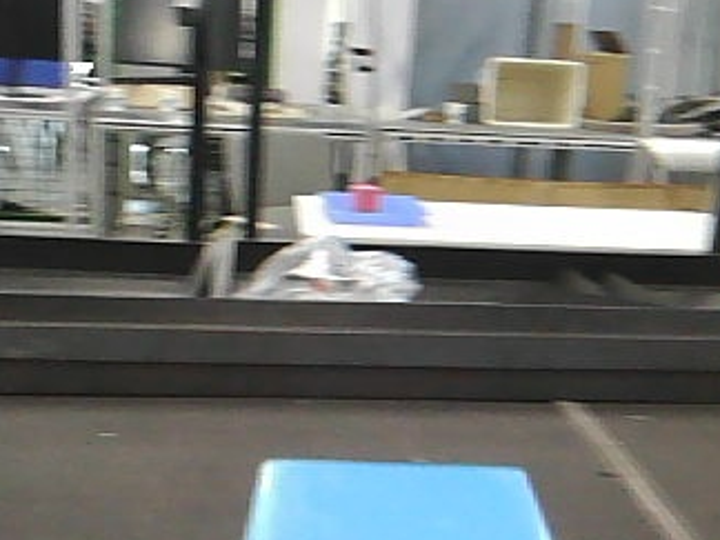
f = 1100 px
By my estimate, the spot at pixel (583, 461) is 988 millimeters from the camera.
Of the spot at pixel (178, 274) and the spot at pixel (590, 447), the lower depth value goes to the spot at pixel (590, 447).
Relative to the camera, the spot at pixel (110, 410) sits at a depth of 1061 millimeters.
